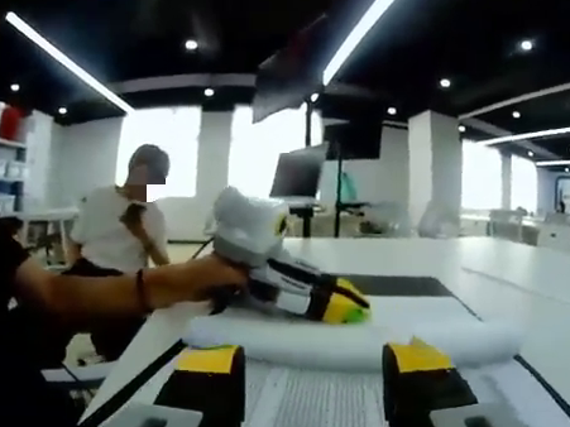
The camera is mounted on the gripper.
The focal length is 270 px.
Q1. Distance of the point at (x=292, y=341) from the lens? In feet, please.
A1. 0.6 feet.

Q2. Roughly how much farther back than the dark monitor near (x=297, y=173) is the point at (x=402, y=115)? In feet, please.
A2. 11.3 feet.

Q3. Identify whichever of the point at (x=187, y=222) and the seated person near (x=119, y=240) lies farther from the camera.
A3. The point at (x=187, y=222).

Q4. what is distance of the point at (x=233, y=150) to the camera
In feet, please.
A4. 15.3 feet.

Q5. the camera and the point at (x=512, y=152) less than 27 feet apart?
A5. Yes.

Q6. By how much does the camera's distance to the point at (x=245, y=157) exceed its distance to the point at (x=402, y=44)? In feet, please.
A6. 6.9 feet.

